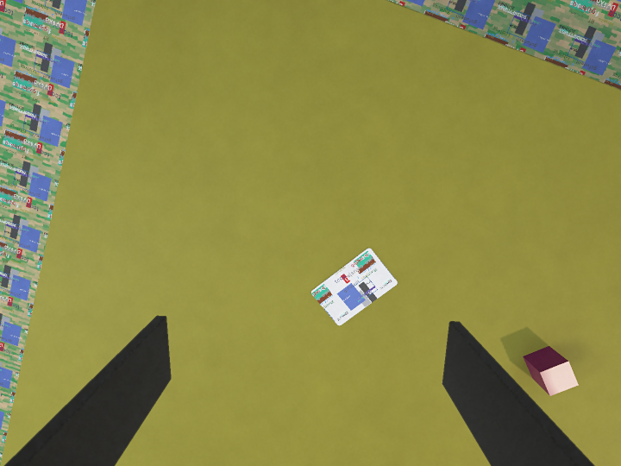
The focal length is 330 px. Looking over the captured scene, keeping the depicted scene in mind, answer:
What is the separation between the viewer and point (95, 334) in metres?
0.405

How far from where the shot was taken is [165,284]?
0.389 m

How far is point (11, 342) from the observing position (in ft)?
4.036

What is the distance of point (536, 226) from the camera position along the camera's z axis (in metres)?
0.358

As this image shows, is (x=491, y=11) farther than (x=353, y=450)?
Yes

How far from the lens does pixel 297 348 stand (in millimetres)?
397

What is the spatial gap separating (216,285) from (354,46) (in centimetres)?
29.8

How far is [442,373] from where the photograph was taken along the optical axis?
39.5 cm

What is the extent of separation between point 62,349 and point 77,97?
301 millimetres

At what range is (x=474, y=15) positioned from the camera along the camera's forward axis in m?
0.966

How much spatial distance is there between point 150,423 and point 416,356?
347 millimetres

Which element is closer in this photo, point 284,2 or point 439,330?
point 284,2

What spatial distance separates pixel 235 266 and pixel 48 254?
8.73 inches

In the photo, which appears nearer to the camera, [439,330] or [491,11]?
[439,330]

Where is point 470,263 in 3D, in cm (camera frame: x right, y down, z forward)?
(17.9, 3.4, 36.9)

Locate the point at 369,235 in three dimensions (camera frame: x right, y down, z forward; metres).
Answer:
(0.066, 0.002, 0.368)

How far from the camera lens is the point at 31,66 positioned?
104.4cm

